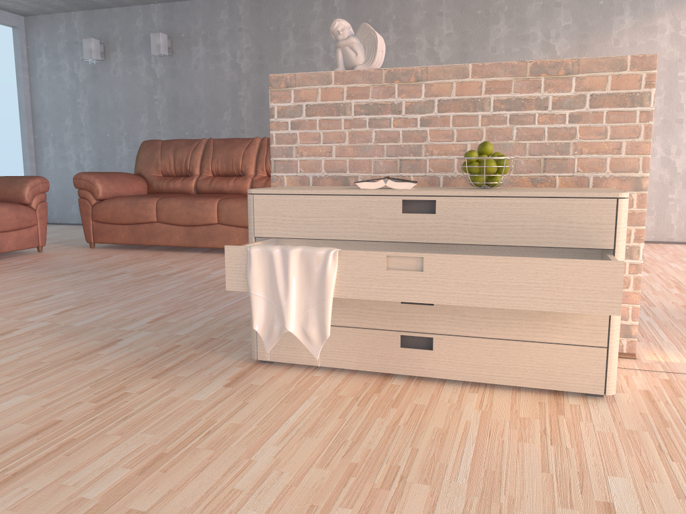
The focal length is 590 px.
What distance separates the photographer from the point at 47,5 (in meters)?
6.55

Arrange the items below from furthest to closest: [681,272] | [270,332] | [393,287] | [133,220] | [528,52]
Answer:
[528,52] → [133,220] → [681,272] → [270,332] → [393,287]

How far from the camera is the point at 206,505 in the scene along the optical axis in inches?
47.8

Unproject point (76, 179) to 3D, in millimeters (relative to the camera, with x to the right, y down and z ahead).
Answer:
(-2264, -656, 5038)

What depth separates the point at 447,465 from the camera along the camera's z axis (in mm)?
1375

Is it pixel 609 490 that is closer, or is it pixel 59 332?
pixel 609 490

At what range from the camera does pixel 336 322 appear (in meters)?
1.97

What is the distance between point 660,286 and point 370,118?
7.13 feet

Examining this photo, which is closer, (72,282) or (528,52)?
(72,282)

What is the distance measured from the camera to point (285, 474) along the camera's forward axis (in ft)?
4.39

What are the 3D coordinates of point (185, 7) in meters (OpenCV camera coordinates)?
(-1.69, -2.69, 6.41)

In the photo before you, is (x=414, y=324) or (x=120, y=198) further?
(x=120, y=198)

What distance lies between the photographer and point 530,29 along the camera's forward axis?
5425 mm

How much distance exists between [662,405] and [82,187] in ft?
15.4

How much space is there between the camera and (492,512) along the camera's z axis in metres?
1.18

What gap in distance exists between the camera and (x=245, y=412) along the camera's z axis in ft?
5.50

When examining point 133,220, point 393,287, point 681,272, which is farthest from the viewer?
point 133,220

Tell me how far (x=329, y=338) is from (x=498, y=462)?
0.75 meters

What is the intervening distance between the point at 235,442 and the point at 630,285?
4.83 ft

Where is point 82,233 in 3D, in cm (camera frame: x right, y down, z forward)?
(-276, -24, 628)

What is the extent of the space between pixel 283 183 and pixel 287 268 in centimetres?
79

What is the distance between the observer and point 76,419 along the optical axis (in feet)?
5.36

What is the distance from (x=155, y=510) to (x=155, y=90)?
6203mm
